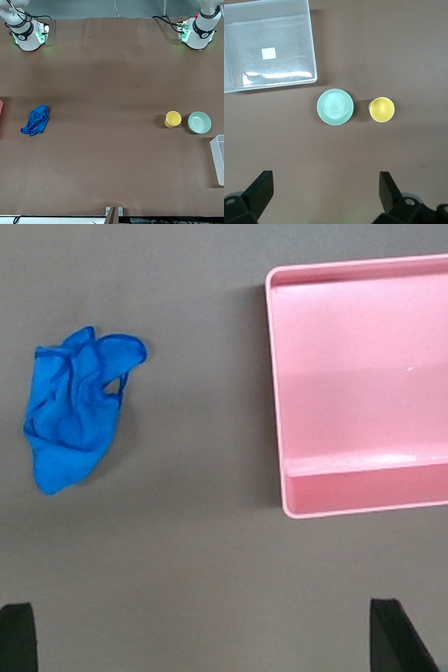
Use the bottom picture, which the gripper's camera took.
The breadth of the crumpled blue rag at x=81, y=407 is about 96 mm.
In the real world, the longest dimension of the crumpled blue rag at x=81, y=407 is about 169 mm.
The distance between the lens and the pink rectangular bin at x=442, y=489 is 576 mm.
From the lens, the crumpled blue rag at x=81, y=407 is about 590 mm away.
